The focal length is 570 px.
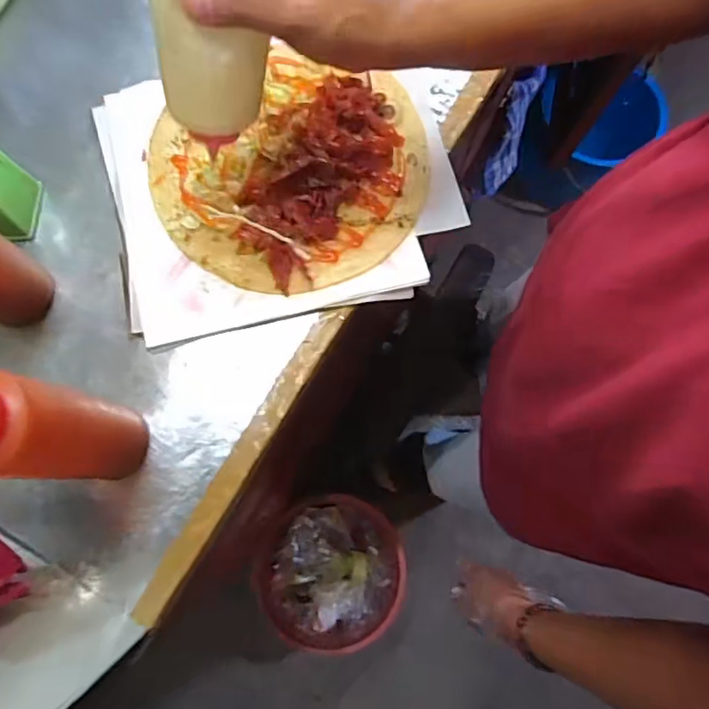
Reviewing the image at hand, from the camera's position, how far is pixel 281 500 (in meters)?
1.260

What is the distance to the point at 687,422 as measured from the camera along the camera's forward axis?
0.242 metres

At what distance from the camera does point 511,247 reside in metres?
1.647

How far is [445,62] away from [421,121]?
13.8cm

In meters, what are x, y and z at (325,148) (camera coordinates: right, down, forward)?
(-0.026, -0.187, 0.510)

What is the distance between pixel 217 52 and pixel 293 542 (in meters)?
1.069

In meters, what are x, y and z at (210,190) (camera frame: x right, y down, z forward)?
(-0.130, -0.149, 0.511)

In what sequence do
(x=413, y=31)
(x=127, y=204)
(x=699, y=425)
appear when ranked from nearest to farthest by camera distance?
1. (x=699, y=425)
2. (x=413, y=31)
3. (x=127, y=204)

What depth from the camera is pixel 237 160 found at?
52.2 centimetres

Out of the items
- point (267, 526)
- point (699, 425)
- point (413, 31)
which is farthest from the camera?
point (267, 526)

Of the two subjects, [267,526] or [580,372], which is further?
[267,526]

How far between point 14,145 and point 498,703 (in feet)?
5.905

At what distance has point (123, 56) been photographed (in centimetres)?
57.0

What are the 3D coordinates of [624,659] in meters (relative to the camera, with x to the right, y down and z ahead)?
(0.213, 0.241, 0.462)

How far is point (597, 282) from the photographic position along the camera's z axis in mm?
340

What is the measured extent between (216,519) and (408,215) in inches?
12.36

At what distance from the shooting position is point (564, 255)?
1.309ft

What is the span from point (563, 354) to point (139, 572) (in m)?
0.360

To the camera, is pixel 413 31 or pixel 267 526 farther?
pixel 267 526

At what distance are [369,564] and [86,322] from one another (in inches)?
35.94

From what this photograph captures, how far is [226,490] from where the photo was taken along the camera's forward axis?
477 mm

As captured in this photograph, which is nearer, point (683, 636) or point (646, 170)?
point (646, 170)

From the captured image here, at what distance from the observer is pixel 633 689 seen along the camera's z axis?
1.447ft
